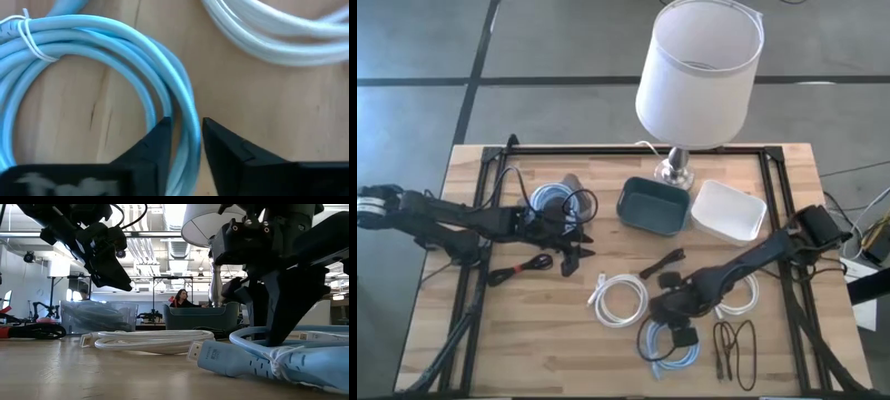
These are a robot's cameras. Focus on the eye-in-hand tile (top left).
Operator: How far away from the viewer does pixel (191, 182) sit in m? A rough figure will do. Tell me briefly.
Robot: About 0.10 meters from the camera.
Operator: How far away from the viewer does pixel (291, 103) sit in m? A rough figure will do. Tell me briefly.
Robot: About 0.10 meters from the camera.
Operator: How far away from the viewer does pixel (25, 23) sit in m? A rough figure will do. Tell me briefly.
Robot: About 0.09 meters from the camera.
Operator: How far away from the viewer does pixel (67, 116) sit in m? A rough figure will do. Tell me briefly.
Robot: About 0.11 meters from the camera.
Operator: How far away from the viewer does pixel (273, 128) sit in m? A rough figure will do. Tell me briefly.
Robot: About 0.10 meters from the camera.
Operator: How far away from the viewer does pixel (286, 36) sit in m? A rough figure will do. Tell me briefly.
Robot: About 0.10 meters from the camera.
Operator: What's the depth of pixel (92, 153) in this frame in m? A rough figure will do. Tell me briefly.
Robot: Close to 0.11 meters.
